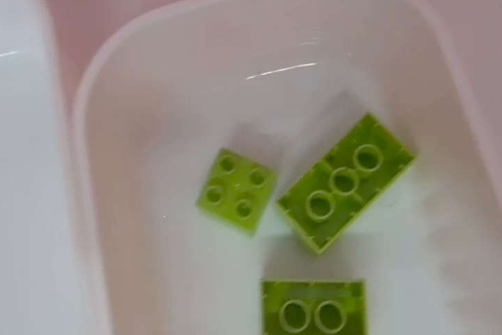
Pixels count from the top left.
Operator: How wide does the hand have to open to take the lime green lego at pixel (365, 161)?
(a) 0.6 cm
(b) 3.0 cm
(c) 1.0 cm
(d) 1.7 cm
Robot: b
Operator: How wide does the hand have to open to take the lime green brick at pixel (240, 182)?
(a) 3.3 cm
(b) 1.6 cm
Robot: a
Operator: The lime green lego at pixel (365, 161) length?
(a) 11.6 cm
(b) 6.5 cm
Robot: b
